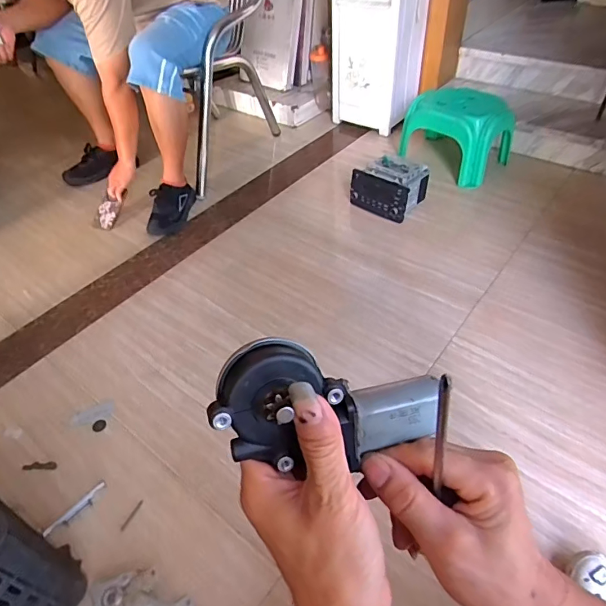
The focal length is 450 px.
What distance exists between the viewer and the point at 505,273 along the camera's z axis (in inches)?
43.97

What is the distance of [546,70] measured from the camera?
1.325 metres

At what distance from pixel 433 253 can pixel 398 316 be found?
0.827 feet

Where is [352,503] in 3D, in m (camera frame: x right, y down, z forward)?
(0.027, 0.108, 0.244)

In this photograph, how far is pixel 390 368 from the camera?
0.976 meters

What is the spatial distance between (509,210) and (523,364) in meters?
0.510

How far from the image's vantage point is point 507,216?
126.7 centimetres

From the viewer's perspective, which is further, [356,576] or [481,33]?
[481,33]

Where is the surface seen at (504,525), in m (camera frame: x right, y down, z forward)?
(0.111, 0.123, 0.250)

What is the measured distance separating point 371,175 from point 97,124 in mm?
961

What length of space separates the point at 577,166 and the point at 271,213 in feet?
2.896

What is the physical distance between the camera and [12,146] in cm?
198.4

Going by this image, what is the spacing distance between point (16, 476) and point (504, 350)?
1042mm

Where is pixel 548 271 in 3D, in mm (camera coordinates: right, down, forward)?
(601, -78, 1105)

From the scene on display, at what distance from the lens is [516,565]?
0.825 feet

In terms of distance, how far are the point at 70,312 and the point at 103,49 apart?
0.690 meters

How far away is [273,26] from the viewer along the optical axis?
5.574ft

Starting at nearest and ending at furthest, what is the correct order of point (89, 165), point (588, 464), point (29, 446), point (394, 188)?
1. point (588, 464)
2. point (29, 446)
3. point (394, 188)
4. point (89, 165)

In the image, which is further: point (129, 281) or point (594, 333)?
point (129, 281)

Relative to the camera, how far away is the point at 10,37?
1.196 metres

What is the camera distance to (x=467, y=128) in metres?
1.258

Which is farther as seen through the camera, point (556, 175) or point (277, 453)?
point (556, 175)

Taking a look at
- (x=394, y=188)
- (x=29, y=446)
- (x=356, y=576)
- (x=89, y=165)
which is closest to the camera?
(x=356, y=576)
